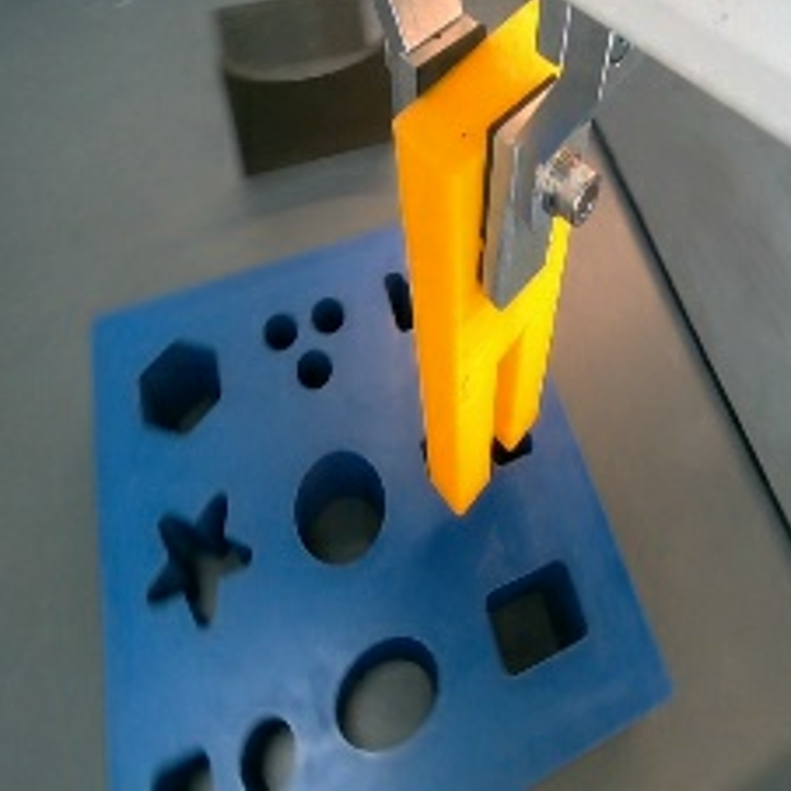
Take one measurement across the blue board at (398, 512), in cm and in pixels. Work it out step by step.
Actual size ≈ 23.6 cm
Endpoints: (103, 524), (600, 504)
Apparent size = √((600 − 103)² + (524 − 504)²) = 497 px
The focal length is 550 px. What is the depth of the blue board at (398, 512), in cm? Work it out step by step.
Depth = focal length × actual size / apparent size = 550 × 23.6 / 497 = 26.1 cm
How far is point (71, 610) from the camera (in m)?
0.281
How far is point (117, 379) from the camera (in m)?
0.280
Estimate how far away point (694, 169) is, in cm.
39.2
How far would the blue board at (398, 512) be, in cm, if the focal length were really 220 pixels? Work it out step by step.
Depth = focal length × actual size / apparent size = 220 × 23.6 / 497 = 10.4 cm
